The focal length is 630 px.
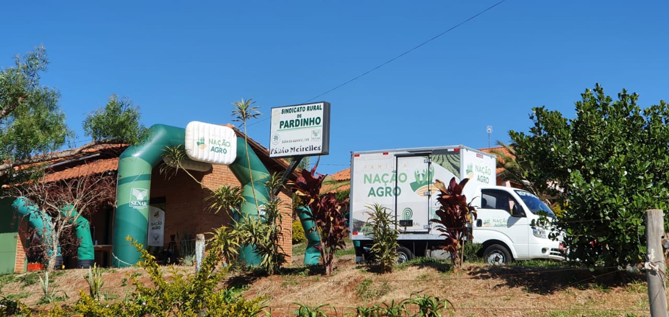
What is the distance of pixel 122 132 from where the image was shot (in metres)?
12.1

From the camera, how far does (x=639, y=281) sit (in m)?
10.1

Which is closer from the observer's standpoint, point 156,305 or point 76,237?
point 156,305

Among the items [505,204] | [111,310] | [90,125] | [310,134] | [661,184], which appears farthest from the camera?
[310,134]

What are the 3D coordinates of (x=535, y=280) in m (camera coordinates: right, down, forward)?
(3.47, 2.09, 10.80)

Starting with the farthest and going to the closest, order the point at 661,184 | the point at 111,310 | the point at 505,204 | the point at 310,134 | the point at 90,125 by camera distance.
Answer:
the point at 310,134, the point at 505,204, the point at 90,125, the point at 661,184, the point at 111,310

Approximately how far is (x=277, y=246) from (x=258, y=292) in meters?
1.36

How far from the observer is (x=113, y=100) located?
12.2 metres

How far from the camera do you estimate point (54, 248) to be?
17.2 metres

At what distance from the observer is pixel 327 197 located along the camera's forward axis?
1305 centimetres

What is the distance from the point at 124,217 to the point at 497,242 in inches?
389

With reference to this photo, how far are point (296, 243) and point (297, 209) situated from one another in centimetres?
1776

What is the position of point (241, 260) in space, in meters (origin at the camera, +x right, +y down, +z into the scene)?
(-2.15, 2.35, 14.51)

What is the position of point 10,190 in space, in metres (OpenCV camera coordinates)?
(-7.63, 0.74, 14.75)

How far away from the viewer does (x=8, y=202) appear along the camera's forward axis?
68.9 feet

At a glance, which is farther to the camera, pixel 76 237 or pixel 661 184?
pixel 76 237

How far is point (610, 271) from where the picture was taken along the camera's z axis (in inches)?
403

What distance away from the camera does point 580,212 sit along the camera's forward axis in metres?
10.2

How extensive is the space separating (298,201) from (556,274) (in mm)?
6453

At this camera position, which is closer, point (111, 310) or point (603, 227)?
point (111, 310)

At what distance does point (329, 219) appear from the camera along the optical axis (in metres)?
13.0

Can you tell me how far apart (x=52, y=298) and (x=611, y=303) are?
449 inches

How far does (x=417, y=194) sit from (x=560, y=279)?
5.43m
